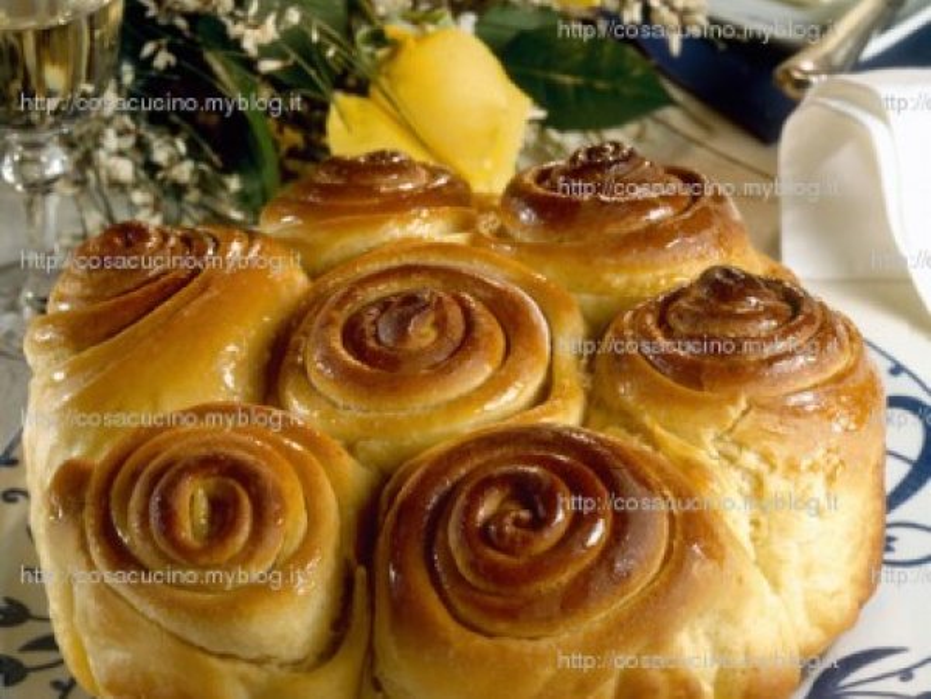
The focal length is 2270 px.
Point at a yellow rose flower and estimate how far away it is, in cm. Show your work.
Location: (438, 107)
Endpoints: (337, 95), (526, 120)
Size in pixels = √((526 − 337)² + (120 − 95)²) = 191 px
True size ≈ 6.2 cm
Distance from the camera = focal length × true size / size in pixels = 2270 × 6.2 / 191 = 73.7 cm
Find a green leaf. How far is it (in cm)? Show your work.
Location: (584, 79)
Endpoints: (501, 56), (669, 103)
Size in pixels = √((669 − 501)² + (103 − 56)²) = 174 px
True size ≈ 6.1 cm
Distance from the camera = focal length × true size / size in pixels = 2270 × 6.1 / 174 = 79.6 cm
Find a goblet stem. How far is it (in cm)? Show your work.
Location: (39, 252)
Endpoints: (34, 314), (42, 191)
Size in pixels = √((42 − 34)² + (314 − 191)²) = 123 px
True size ≈ 4.2 cm
Distance from the camera = focal length × true size / size in pixels = 2270 × 4.2 / 123 = 77.5 cm
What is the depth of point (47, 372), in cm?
57.7
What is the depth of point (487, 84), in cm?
73.8
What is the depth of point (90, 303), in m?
0.583
